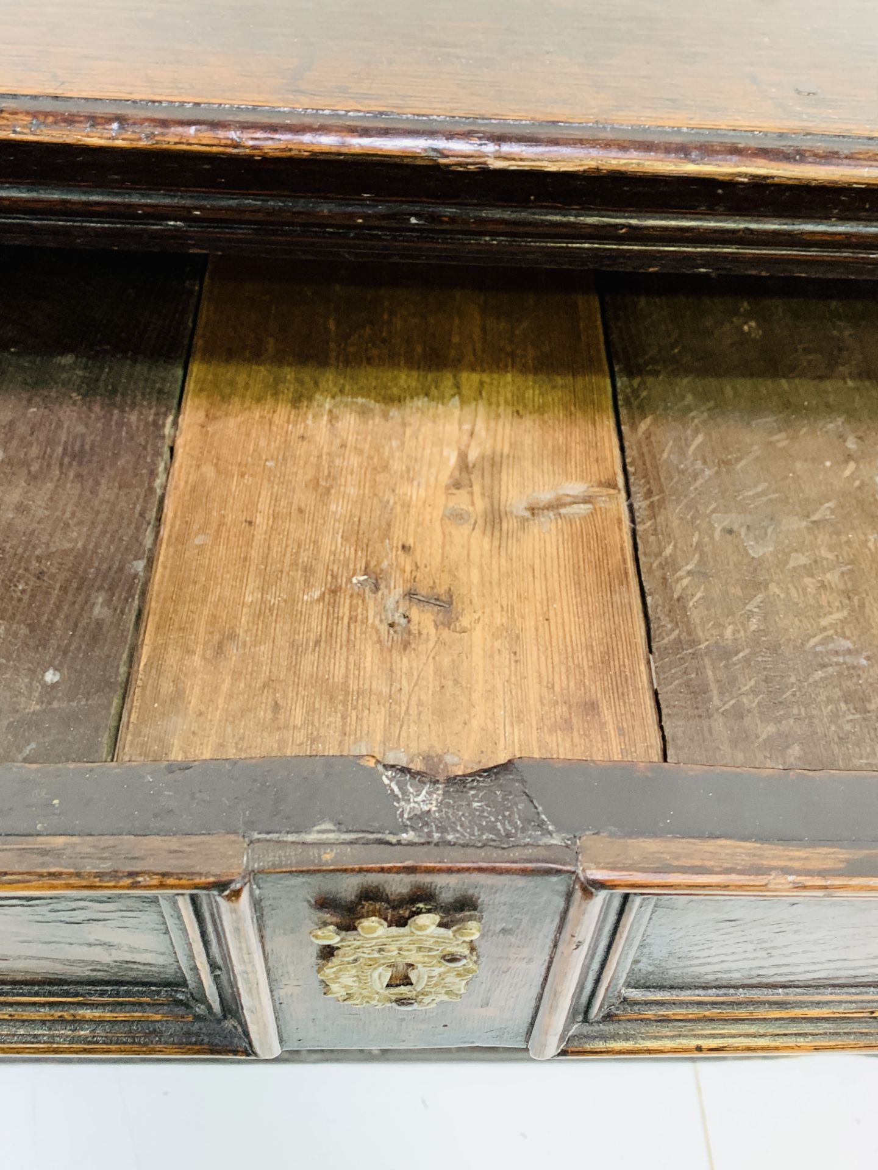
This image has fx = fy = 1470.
Question: Seen from the camera, which is farther off, the decorative carved brass plate or the spot at pixel x=875, y=389?
A: the spot at pixel x=875, y=389
B: the decorative carved brass plate
Answer: A

Question: Can you estimate how far the spot at pixel x=686, y=796 is from the decorative carved brass plate seen at x=398, y=962?
A: 0.045 meters
B: 0.205 meters
C: 0.074 meters
D: 0.123 meters
Answer: D

Question: Say how much deeper the spot at pixel x=156, y=317 sits than the spot at pixel x=527, y=740.
A: 0.078 meters
B: 0.118 meters
Answer: B

Question: Tell me the distance from the viewpoint to the spot at pixel x=686, y=796.
A: 2.169 meters
B: 1.000 meters
C: 0.461 meters
D: 0.212 meters
Answer: C

Question: I need the actual distance from the spot at pixel x=156, y=317 to the spot at pixel x=527, y=740, not the on-screen one.
A: 0.262 meters
B: 0.569 meters
C: 2.673 meters
D: 1.233 meters
Answer: A

